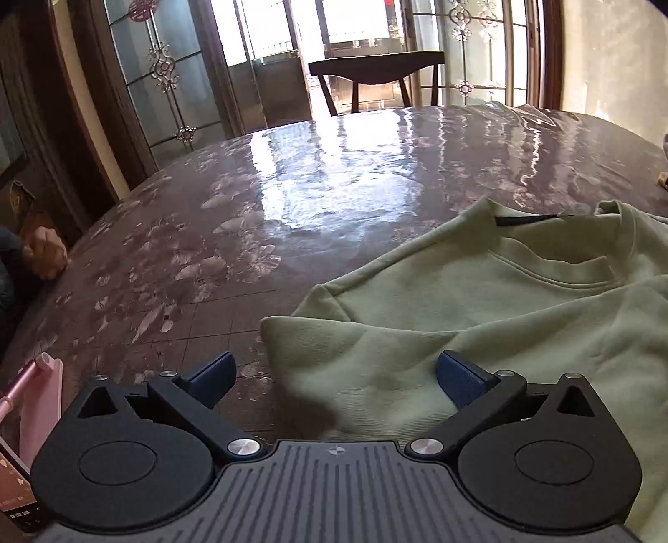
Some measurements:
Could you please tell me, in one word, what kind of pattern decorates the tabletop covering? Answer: Floral
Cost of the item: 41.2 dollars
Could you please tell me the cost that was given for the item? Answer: The cost given for the item is 41.2 dollars.
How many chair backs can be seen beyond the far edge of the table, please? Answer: There is one chair back visible beyond the far edge of the table.
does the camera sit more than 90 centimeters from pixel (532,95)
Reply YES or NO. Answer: YES
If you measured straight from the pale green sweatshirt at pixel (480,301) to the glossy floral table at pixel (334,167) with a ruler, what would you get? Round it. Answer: 26 centimeters
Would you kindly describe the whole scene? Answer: A pale green garment lies on a large, shiny brown table, with a black gripper in the foreground. A dark wooden chair stands on the far side, in front of bright windows and decorative glass panels. A person's hand is visible at the left, and a pink object sits near the lower left edge.
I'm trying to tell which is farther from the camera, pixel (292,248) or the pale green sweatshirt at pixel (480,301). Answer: pixel (292,248)
